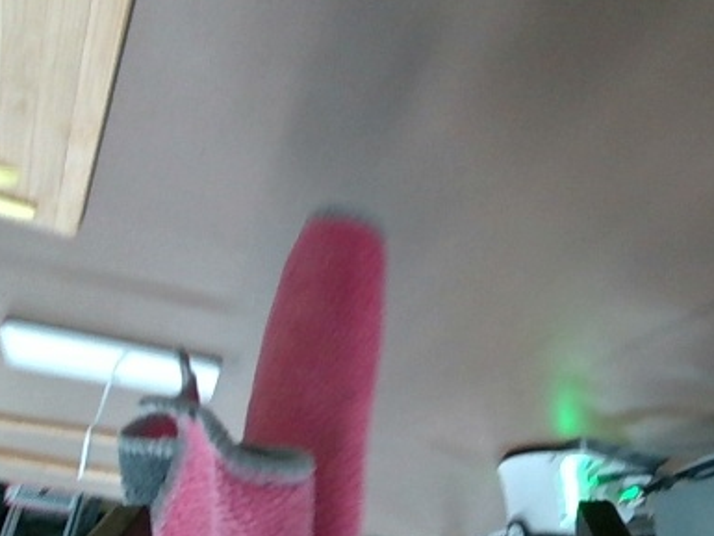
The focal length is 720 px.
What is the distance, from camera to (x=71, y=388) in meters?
0.932

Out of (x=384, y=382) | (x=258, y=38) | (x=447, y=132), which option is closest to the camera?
(x=258, y=38)

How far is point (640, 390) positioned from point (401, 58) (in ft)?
1.767

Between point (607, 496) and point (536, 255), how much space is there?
0.515 metres

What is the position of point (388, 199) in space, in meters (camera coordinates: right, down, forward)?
(0.025, -0.053, 0.549)

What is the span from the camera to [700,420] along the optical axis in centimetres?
85.3

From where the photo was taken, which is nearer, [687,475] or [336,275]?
[336,275]

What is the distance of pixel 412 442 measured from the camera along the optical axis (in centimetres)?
100.3

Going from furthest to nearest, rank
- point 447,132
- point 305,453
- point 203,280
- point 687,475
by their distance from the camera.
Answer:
point 687,475 > point 203,280 > point 447,132 > point 305,453

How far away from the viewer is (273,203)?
0.568m

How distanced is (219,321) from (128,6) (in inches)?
15.23

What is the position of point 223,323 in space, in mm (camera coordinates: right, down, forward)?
(-135, 56, 747)

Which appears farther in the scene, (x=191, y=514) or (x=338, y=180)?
(x=338, y=180)

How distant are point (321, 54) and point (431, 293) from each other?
0.937ft

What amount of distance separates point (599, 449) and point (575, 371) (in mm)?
238

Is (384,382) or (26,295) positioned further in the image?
(384,382)

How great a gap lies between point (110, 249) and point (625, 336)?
491 millimetres

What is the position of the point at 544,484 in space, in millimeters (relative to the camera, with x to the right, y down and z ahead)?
(250, 289, 944)

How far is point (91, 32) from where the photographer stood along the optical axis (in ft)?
1.410

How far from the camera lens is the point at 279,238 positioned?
23.87 inches

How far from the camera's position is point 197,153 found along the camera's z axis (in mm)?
526

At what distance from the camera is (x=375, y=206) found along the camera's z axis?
559 millimetres

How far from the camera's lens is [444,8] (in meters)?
0.398
